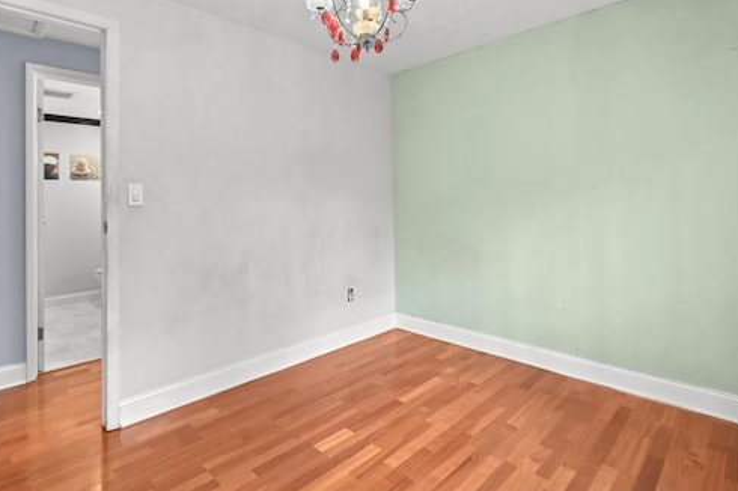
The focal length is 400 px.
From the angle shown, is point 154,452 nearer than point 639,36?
Yes

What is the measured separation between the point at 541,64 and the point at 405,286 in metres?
2.15

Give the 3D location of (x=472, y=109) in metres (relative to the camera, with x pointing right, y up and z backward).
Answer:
(0.82, 1.11, -3.25)

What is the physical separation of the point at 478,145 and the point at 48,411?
11.2 ft

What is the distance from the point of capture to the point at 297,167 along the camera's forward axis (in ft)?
9.95

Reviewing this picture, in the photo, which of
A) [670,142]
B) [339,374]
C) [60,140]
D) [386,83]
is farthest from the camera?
[60,140]

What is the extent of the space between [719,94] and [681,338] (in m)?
1.38

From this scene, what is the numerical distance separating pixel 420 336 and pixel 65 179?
15.9ft

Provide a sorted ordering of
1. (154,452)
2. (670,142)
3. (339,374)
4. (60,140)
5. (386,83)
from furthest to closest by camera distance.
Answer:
(60,140) → (386,83) → (339,374) → (670,142) → (154,452)

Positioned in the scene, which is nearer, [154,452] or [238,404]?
[154,452]

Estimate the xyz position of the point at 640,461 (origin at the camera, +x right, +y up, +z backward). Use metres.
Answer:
(1.25, -0.99, -2.00)

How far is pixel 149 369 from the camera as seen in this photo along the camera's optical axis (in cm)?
234

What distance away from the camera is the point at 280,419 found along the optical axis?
2325 millimetres

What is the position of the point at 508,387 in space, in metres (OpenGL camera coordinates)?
(0.89, -0.91, -2.72)

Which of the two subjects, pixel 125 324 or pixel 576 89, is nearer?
pixel 125 324

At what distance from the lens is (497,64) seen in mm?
3055

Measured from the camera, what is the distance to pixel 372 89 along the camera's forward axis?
362cm

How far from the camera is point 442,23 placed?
2693 millimetres

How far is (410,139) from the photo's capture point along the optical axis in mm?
3704

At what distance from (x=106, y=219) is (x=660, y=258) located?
3215mm

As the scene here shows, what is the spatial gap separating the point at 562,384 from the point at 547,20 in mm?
2442

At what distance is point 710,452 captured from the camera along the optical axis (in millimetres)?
2067

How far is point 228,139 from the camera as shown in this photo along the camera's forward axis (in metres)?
2.60
